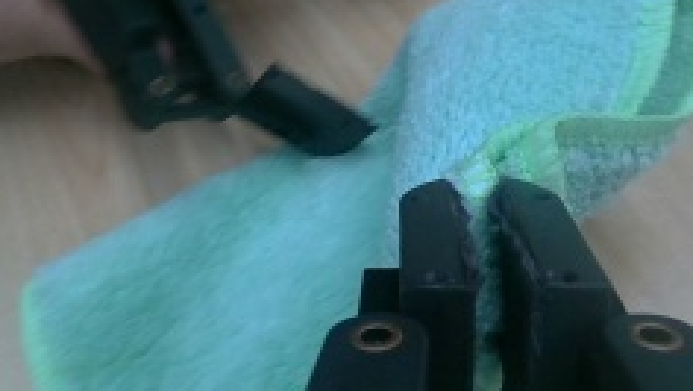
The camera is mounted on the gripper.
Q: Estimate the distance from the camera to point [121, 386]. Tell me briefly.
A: 19.0 cm, roughly.
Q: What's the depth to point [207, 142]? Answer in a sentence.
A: It's roughly 24.5 cm from the lens.
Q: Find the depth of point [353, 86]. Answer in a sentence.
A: Point [353, 86] sits about 24.4 cm away.
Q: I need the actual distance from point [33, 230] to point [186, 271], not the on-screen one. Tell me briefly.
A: Estimated: 7.2 cm.
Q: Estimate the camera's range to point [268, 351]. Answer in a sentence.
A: It's 18.7 cm away.
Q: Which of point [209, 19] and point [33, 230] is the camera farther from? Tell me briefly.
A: Probably point [33, 230].
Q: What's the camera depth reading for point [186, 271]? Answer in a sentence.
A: It's roughly 20.4 cm from the lens.
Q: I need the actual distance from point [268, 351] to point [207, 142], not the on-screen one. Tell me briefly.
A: About 9.2 cm.
